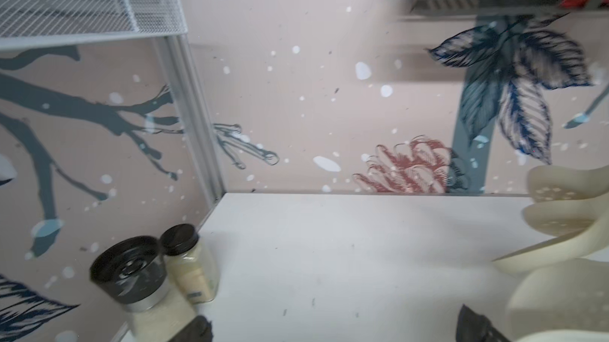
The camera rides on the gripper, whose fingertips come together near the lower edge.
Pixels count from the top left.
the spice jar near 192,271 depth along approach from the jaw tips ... 18.1 cm.
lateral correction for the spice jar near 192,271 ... Left by 18.4 cm.
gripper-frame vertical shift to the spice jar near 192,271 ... Down by 15.7 cm.
